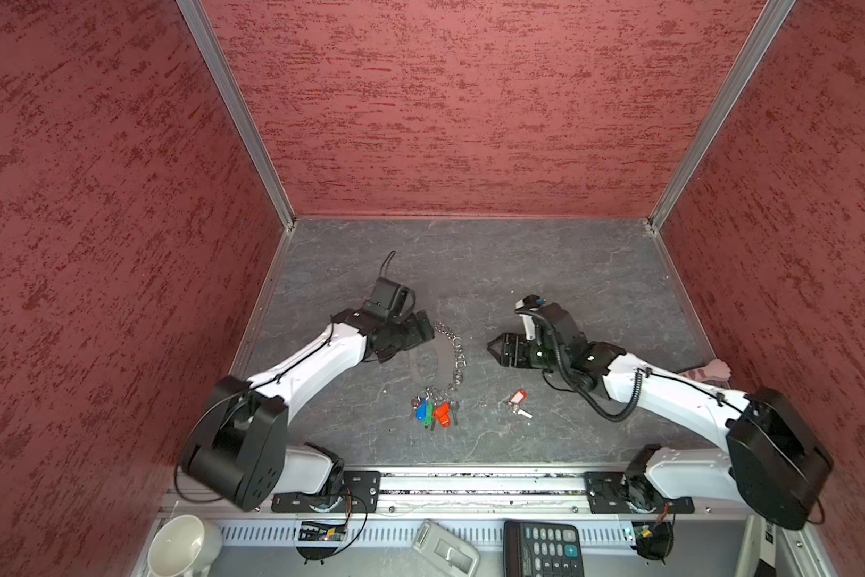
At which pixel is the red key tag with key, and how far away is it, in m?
(519, 397), 0.873 m
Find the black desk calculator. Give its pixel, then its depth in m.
(530, 549), 0.675 m
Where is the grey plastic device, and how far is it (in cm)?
(452, 553), 68.1 cm
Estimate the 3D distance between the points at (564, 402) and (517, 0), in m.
0.866
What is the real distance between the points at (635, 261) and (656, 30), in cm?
60.0
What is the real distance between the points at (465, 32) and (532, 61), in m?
0.168
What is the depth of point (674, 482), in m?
0.602
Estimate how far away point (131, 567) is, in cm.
68.3
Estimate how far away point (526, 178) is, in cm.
115.4
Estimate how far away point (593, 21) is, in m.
0.821
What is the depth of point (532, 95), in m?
0.950
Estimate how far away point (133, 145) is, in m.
0.672
